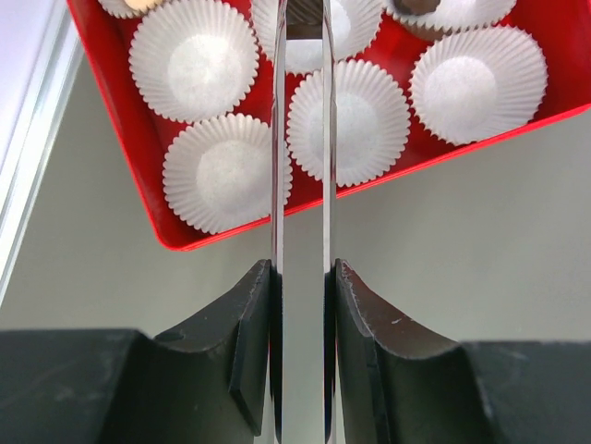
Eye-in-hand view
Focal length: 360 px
(1) how far to the red box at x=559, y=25 from the fingertips
In centimeters, please. Digits only.
Solution: 19.6
